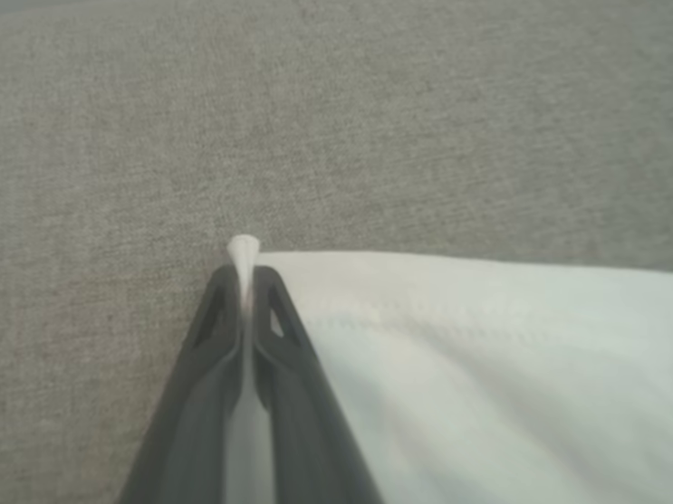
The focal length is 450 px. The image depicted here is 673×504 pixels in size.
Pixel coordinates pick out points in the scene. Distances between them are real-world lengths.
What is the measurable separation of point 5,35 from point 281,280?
0.13m

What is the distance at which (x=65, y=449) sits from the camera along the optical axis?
0.09 metres

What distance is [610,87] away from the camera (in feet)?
0.50

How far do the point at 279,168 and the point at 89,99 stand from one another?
0.06 m

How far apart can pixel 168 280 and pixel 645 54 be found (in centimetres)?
17.2

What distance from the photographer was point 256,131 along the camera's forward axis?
0.12 metres

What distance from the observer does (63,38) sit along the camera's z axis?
0.13 meters

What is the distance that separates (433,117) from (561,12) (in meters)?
0.07

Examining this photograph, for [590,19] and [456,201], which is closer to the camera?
[456,201]

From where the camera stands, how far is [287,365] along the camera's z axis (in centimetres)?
7.7

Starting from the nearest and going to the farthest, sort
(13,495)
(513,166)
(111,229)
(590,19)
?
(13,495), (111,229), (513,166), (590,19)

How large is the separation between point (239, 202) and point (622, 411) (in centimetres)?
9.6

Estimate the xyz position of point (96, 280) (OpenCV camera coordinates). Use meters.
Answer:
(-0.057, 0.007, 0.099)

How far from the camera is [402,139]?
13.0 cm

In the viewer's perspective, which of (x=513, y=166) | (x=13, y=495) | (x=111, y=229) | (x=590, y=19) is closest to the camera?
(x=13, y=495)

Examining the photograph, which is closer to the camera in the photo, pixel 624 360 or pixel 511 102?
pixel 624 360

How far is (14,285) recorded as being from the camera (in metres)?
0.10

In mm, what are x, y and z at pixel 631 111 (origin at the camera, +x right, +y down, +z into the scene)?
(89, -43, 150)

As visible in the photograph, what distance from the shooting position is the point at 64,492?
0.276 feet

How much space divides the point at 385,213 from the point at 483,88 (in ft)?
0.19

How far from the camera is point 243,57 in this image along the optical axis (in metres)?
0.13

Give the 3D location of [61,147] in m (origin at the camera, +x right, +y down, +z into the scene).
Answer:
(-0.076, -0.028, 0.111)
